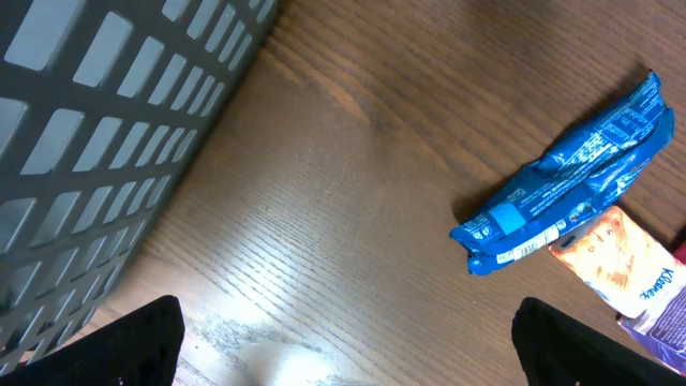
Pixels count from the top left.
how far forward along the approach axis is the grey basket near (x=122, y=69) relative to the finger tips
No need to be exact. Approximately 7 cm.
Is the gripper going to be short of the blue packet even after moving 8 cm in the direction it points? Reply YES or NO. YES.
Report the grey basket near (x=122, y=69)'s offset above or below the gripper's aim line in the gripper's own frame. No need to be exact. Up: 6 cm.
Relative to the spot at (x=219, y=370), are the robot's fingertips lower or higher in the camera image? Higher.
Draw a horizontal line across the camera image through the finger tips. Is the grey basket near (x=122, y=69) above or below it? Above.
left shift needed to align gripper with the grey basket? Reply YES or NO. YES.
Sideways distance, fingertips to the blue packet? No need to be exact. Right: 17 cm.
